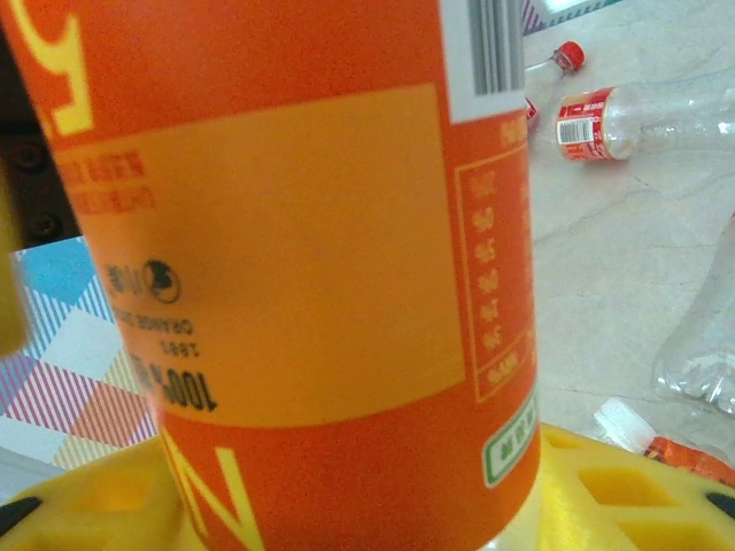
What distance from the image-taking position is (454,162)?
0.048 metres

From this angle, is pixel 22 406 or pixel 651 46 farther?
pixel 22 406

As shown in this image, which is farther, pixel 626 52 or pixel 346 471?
pixel 626 52

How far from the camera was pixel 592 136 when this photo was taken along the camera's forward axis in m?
0.383

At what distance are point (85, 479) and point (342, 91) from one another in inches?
2.68

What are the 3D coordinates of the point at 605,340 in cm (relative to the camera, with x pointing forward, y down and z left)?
(33.9, 4.8, -18.4)

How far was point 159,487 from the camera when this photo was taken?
0.217ft

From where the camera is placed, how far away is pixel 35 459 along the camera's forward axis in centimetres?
65.8

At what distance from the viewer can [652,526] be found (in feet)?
0.185

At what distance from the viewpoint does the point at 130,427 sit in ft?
2.379

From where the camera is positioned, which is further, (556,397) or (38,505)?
(556,397)

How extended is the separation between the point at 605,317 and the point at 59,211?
36.0 cm

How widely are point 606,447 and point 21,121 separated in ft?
0.415

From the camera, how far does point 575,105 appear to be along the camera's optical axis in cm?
39.3

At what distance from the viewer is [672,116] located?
34.2 centimetres

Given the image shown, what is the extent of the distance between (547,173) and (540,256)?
0.334 feet

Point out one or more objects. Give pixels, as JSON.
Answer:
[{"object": "clear red-labelled bottle", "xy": [643, 121]}]

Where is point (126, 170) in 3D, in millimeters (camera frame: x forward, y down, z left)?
(45, -11, 23)
